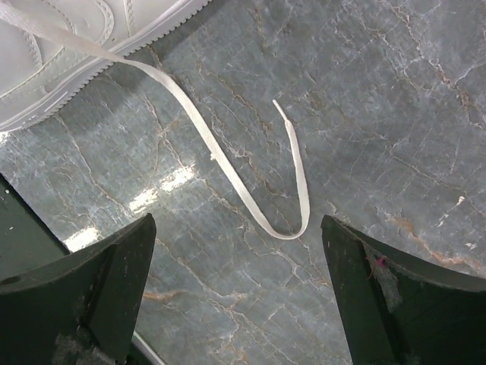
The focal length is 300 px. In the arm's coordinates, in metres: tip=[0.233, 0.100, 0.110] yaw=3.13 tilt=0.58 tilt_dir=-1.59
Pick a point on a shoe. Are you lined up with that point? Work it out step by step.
Shoe: at (42, 74)
Going straight down, the gripper lands at: (238, 175)
Gap right in the image: about -0.106 m
Gap up in the image: about 0.075 m
Image right, in the arm's axes = (cos(yaw), sin(yaw)) = (cos(3.13), sin(3.13)) = (-1.000, 0.012)
Image up, in the arm's axes = (-sin(yaw), cos(yaw)) = (-0.012, -1.000)
Move = gap right * image right + gap up * image up = -0.106 * (-1.000, 0.012) + 0.075 * (-0.012, -1.000) = (0.105, -0.076) m
New position = tip + move = (0.233, 0.100) + (0.105, -0.076) = (0.338, 0.024) m
Length of the move = sqrt(0.105^2 + (-0.076)^2) = 0.130 m
Lined up (within 0.02 m)? 0.130 >= 0.02, so no
